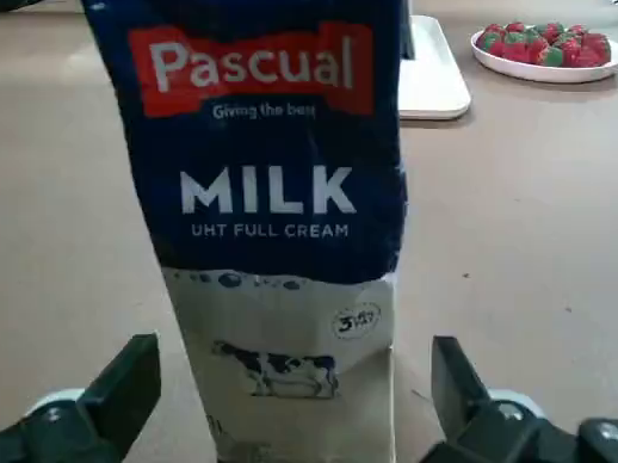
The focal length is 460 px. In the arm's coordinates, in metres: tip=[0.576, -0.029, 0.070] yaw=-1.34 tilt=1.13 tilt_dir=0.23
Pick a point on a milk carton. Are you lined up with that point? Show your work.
Milk carton: pixel (282, 164)
Where the gripper would land if lowered vertically: (307, 447)
Gap right in the image ≈ 0.000 m
Gap up in the image ≈ -0.011 m, ignoring height (the point only appears above the landing spot because of the viewpoint)
Image right, in the arm's axes = (cos(yaw), sin(yaw)) = (cos(-1.34), sin(-1.34)) = (0.229, -0.973)
Image up, in the arm's axes = (-sin(yaw), cos(yaw)) = (0.973, 0.229)
Move = gap right × image right + gap up × image up = 0.000 × (0.229, -0.973) + (-0.011) × (0.973, 0.229) = (-0.011, -0.003) m
Target = tip + move = (0.576, -0.029) + (-0.011, -0.003) = (0.565, -0.032) m
Length of the move = √((-0.011)² + (-0.003)²) = 0.011 m
Lined up (within 0.02 m)? 0.011 < 0.02, so yes
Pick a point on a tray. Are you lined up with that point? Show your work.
Tray: pixel (433, 81)
Where the gripper would land if lowered vertically: (307, 447)
Gap right in the image ≈ 0.133 m
Gap up in the image ≈ 0.402 m
Image right, in the arm's axes = (cos(yaw), sin(yaw)) = (cos(-1.34), sin(-1.34)) = (0.229, -0.973)
Image up, in the arm's axes = (-sin(yaw), cos(yaw)) = (0.973, 0.229)
Move = gap right × image right + gap up × image up = 0.133 × (0.229, -0.973) + 0.402 × (0.973, 0.229) = (0.422, -0.037) m
Target = tip + move = (0.576, -0.029) + (0.422, -0.037) = (0.998, -0.066) m
Length of the move = √(0.422² + (-0.037)²) = 0.424 m
Lined up (within 0.02 m)? 0.424 ≥ 0.02, so no
